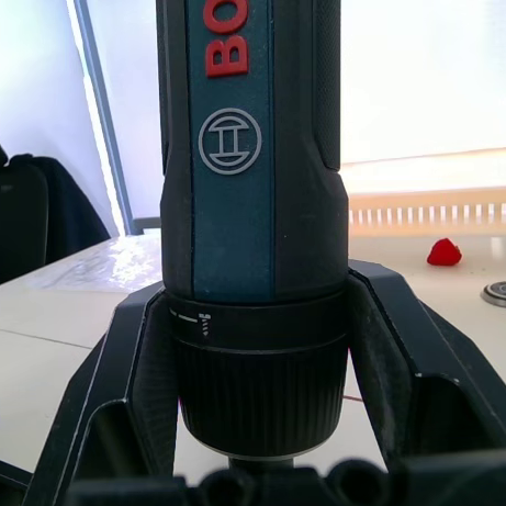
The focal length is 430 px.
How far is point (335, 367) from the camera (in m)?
0.085
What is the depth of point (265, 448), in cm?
8.6
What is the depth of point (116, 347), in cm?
7.3
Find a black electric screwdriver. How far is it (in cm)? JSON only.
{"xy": [254, 205], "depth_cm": 7.6}
